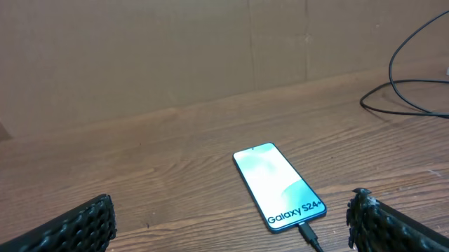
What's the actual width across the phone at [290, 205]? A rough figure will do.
Roughly 8 centimeters.
